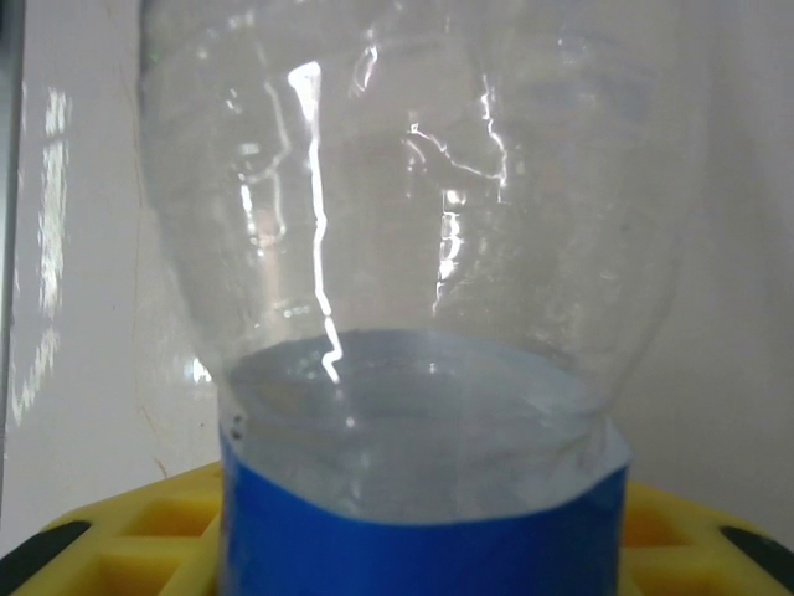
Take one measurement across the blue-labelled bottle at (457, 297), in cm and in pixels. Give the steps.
Actual span ≈ 16.6 cm
Edges: (181, 297), (666, 297)
Apparent span = 666 − 181 = 485 px
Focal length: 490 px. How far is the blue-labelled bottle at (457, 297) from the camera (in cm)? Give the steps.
Depth = focal length × actual span / apparent span = 490 × 16.6 / 485 = 16.8 cm
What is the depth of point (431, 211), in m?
0.172
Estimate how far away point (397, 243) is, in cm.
17.2
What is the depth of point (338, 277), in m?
0.176
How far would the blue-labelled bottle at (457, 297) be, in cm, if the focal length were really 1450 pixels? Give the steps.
Depth = focal length × actual span / apparent span = 1450 × 16.6 / 485 = 49.6 cm
